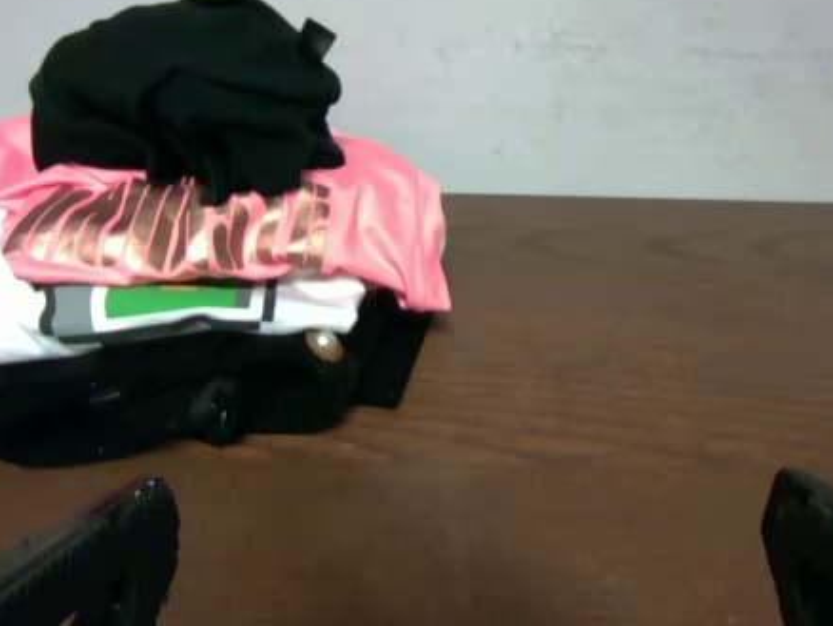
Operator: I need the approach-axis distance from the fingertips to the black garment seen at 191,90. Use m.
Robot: 0.235 m along the approach axis.
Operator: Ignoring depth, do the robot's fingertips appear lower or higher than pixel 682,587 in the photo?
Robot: The robot's fingertips are higher in the photo.
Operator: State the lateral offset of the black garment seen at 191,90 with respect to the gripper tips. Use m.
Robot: 0.129 m to the left or so.
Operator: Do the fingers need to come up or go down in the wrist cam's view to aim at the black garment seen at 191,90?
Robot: Shift up, then it points at the black garment seen at 191,90.
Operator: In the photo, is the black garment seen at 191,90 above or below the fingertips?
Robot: The black garment seen at 191,90 appears above the fingertips in the photo.
